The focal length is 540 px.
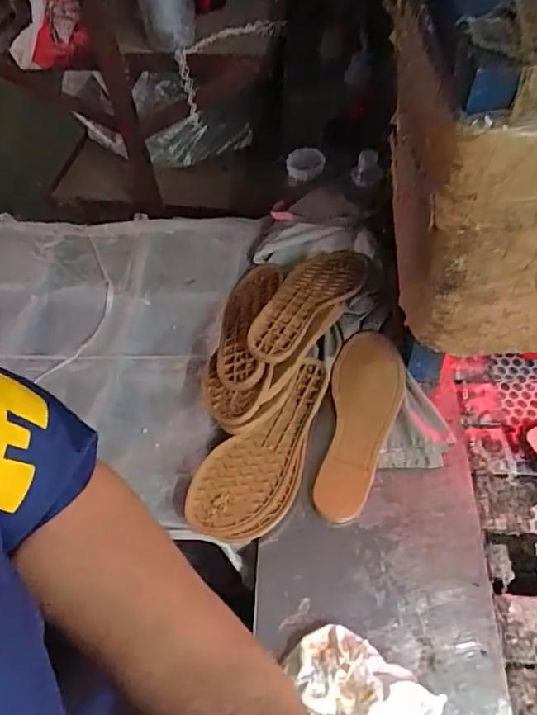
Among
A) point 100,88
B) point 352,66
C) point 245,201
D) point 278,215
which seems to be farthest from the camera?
point 245,201

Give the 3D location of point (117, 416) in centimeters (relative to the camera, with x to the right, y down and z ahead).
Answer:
(-19.6, 7.7, 69.9)

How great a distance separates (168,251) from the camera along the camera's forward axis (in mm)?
842

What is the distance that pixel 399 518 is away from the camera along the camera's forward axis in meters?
0.59

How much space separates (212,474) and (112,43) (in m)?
0.68

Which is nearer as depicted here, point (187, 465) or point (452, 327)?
point (452, 327)

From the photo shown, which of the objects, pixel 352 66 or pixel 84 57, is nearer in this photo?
pixel 84 57

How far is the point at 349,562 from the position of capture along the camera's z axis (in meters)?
0.56

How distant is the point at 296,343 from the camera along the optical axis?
64.0 centimetres

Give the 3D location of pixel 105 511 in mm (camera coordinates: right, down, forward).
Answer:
(-96, 90, 316)

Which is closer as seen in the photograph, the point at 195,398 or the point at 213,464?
the point at 213,464

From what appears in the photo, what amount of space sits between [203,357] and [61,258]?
33.5 cm

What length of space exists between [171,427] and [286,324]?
0.649 ft

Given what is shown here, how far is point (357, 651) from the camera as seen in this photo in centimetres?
49.5

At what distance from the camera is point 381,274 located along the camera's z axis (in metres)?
0.73

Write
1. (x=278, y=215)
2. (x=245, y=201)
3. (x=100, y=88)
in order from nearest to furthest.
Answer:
(x=278, y=215), (x=100, y=88), (x=245, y=201)

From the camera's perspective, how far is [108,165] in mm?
1187

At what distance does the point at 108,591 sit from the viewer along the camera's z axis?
0.27 metres

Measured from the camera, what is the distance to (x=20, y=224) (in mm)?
918

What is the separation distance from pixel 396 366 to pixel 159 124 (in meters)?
0.62

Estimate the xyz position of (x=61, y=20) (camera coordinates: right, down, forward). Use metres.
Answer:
(-0.310, -0.506, 0.808)

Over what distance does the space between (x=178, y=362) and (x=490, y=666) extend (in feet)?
1.61

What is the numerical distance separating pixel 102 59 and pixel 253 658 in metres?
0.91
